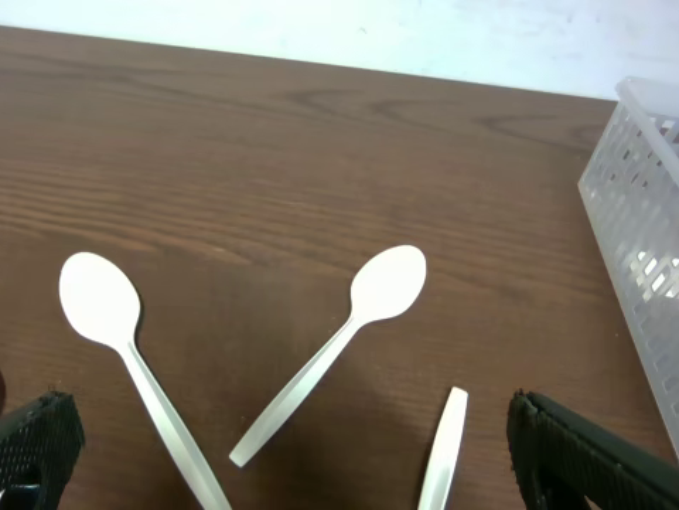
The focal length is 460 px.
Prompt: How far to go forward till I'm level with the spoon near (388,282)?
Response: approx. 17.2cm

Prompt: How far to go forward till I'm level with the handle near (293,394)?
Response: approx. 10.5cm

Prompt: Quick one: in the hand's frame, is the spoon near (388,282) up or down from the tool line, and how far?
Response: down: 6.5cm

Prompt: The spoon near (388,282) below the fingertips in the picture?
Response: no

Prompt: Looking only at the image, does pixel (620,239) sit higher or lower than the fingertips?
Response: higher

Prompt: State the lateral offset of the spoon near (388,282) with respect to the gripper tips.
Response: right: 6.0cm

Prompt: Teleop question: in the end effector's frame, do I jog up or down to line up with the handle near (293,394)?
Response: down

